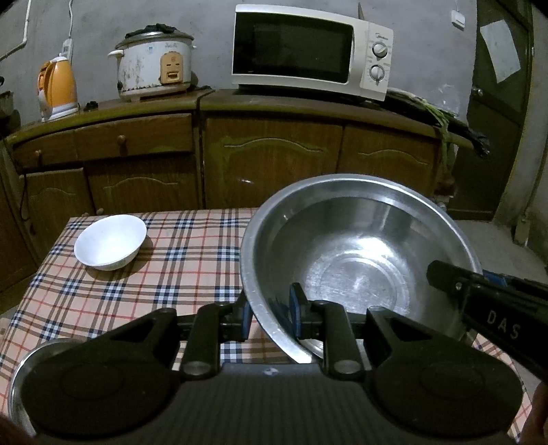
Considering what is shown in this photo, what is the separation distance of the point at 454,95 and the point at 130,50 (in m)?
1.37

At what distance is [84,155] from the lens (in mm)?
576

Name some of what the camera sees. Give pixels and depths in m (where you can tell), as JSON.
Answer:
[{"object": "stained rice cooker", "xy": [154, 65], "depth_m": 0.602}, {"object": "white bowl", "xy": [110, 241], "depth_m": 0.442}, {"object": "white microwave", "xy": [308, 48], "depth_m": 0.563}, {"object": "plaid cloth", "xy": [171, 267], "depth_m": 0.436}, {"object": "orange kettle", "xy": [58, 87]}, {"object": "large steel basin", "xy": [360, 257], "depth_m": 0.207}]

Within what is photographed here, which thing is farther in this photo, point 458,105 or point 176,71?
point 458,105

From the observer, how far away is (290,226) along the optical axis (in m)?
0.20

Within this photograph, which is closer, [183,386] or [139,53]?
[183,386]

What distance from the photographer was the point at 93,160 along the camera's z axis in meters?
0.61

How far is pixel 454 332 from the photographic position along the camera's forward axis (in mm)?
121

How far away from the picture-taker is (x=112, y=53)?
1.796 feet

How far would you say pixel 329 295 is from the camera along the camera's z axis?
18.8 centimetres

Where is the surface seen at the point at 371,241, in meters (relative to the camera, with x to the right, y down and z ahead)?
(0.086, 0.007, 0.211)

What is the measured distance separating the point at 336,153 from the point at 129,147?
1.891 feet

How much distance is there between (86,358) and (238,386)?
4.5 centimetres

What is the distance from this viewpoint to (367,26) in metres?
0.51

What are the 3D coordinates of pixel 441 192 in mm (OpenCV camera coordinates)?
(733, -177, 926)

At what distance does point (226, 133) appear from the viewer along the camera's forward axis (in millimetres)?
623

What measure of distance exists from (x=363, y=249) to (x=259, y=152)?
51.9cm

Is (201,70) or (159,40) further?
(201,70)
